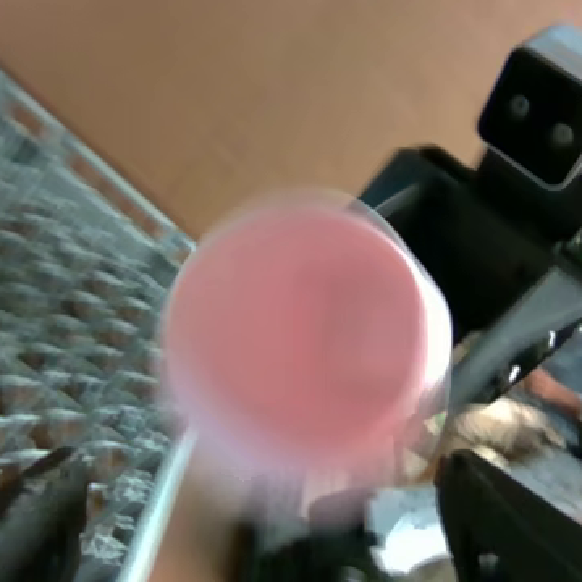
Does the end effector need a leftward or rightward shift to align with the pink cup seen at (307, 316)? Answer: right
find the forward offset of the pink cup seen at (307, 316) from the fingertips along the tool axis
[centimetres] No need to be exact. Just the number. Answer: 4
